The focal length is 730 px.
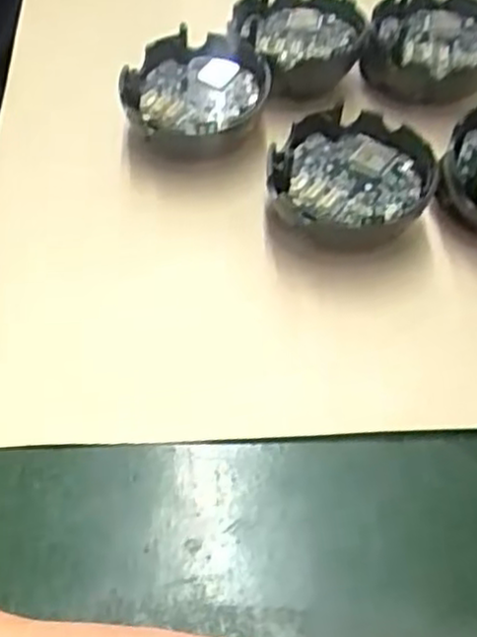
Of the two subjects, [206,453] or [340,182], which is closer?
[206,453]

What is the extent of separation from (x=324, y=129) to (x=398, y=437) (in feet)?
0.489

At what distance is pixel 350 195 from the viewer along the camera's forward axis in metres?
0.326

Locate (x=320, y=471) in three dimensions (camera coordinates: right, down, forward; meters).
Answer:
(0.031, 0.058, 0.271)

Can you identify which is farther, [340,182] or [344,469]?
[340,182]

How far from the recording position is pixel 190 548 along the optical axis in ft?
0.816

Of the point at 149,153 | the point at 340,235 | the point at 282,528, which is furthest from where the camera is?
the point at 149,153

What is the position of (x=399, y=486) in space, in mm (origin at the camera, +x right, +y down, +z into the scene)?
(59, 62, 265)

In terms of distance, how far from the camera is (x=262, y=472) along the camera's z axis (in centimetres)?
26.9

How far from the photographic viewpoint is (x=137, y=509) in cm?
25.9

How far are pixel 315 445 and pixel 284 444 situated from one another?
0.012 m

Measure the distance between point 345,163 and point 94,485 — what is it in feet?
0.596

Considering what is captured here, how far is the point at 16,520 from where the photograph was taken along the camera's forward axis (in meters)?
0.257

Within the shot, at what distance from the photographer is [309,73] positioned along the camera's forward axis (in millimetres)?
394

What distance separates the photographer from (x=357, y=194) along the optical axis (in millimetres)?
327

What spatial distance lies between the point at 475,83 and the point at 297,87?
0.089m

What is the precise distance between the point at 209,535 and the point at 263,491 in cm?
2.7

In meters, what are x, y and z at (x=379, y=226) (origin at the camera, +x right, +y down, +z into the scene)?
(0.057, -0.036, 0.310)

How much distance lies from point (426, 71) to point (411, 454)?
0.665 feet

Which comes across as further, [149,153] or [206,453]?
[149,153]

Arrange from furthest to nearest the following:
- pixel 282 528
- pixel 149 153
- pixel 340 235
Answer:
pixel 149 153 > pixel 340 235 > pixel 282 528

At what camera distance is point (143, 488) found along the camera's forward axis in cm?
26.4

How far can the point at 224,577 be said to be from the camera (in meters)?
0.243
